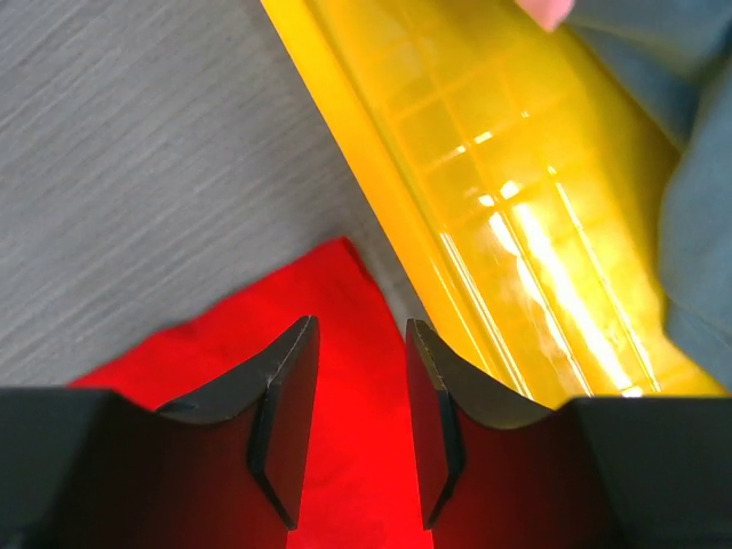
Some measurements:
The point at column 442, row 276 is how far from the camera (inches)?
Close to 6.0 inches.
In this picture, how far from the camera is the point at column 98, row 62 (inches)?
8.3 inches, roughly.
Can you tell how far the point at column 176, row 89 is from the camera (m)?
Its depth is about 0.209 metres.
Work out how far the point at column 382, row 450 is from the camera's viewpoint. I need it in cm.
22.8 centimetres, roughly.
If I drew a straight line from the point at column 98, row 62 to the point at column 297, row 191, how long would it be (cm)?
approx 11.3 centimetres
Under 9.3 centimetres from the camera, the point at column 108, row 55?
Nope.
